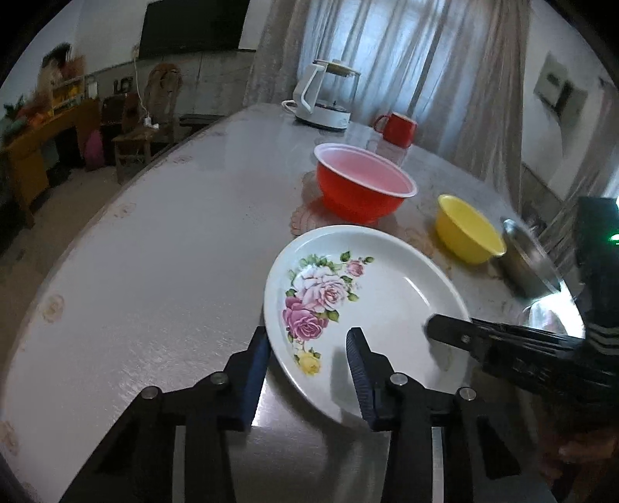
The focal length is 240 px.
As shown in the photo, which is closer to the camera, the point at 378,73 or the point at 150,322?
the point at 150,322

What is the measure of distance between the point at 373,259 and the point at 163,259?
16.8 cm

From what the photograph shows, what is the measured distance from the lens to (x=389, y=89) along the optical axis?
1.26 meters

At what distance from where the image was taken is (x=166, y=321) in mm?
128

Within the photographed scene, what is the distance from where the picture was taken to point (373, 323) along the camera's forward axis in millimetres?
161

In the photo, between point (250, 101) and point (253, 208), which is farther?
point (250, 101)

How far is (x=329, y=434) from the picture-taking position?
108 millimetres

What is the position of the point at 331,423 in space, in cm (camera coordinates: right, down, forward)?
(1.3, 8.6, 11.2)

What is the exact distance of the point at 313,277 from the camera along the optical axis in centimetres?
17.1

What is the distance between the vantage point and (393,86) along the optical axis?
123.9 cm

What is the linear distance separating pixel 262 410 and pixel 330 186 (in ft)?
0.65

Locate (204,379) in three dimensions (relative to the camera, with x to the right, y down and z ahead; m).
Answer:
(-0.037, 0.040, 0.074)

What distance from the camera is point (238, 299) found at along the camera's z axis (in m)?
0.15

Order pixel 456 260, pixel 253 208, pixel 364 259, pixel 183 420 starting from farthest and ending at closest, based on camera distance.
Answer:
1. pixel 456 260
2. pixel 253 208
3. pixel 364 259
4. pixel 183 420

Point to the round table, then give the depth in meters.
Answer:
(163, 248), 0.164 meters

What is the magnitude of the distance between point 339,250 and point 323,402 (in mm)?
119

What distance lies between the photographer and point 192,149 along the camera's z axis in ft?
0.94

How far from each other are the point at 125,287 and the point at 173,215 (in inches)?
3.35
